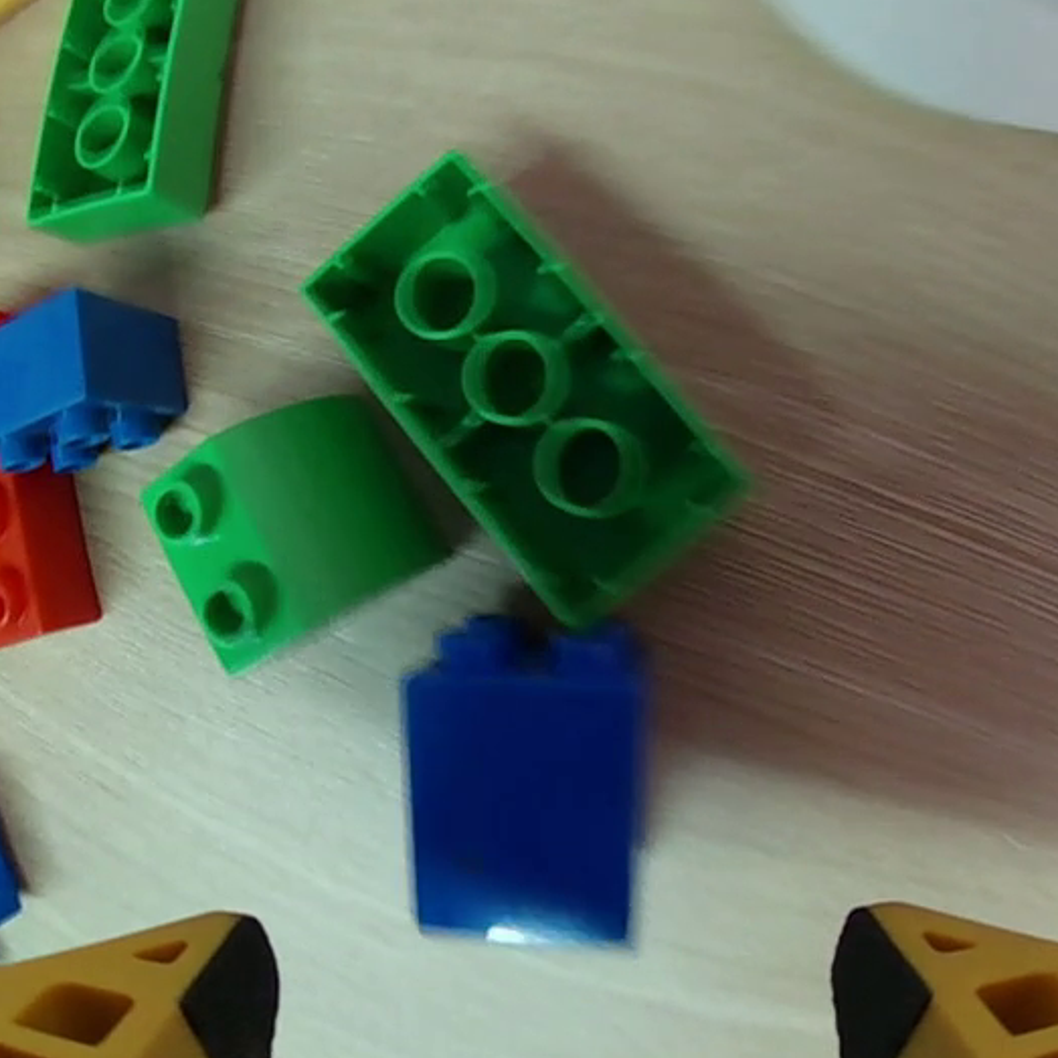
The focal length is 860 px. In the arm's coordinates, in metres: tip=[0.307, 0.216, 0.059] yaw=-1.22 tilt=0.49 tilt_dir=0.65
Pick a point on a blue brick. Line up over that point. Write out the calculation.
Blue brick: pixel (526, 794)
Spot straight below the gripper: (577, 905)
Gap right in the picture ≈ -0.006 m
Gap up in the picture ≈ 0.016 m
Picture right, in the arm's axes = (cos(yaw), sin(yaw)) = (cos(-1.22), sin(-1.22)) = (0.344, -0.939)
Picture up, in the arm's axes = (-sin(yaw), cos(yaw)) = (0.939, 0.344)
Move = gap right × picture right + gap up × picture up = -0.006 × (0.344, -0.939) + 0.016 × (0.939, 0.344) = (0.013, 0.011) m
Goal = tip + move = (0.307, 0.216) + (0.013, 0.011) = (0.320, 0.227) m
Length of the move = √(0.013² + 0.011²) = 0.017 m
Lined up already (within 0.02 m)? 0.017 < 0.02, so yes
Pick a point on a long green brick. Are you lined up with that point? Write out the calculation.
Long green brick: pixel (526, 391)
Spot straight below the gripper: (577, 905)
Gap right in the picture ≈ -0.007 m
Gap up in the picture ≈ 0.070 m
Picture right, in the arm's axes = (cos(yaw), sin(yaw)) = (cos(-1.22), sin(-1.22)) = (0.344, -0.939)
Picture up, in the arm's axes = (-sin(yaw), cos(yaw)) = (0.939, 0.344)
Move = gap right × picture right + gap up × picture up = -0.007 × (0.344, -0.939) + 0.070 × (0.939, 0.344) = (0.063, 0.031) m
Goal = tip + move = (0.307, 0.216) + (0.063, 0.031) = (0.370, 0.247) m
Length of the move = √(0.063² + 0.031²) = 0.070 m
Lined up (within 0.02 m)? 0.070 ≥ 0.02, so no
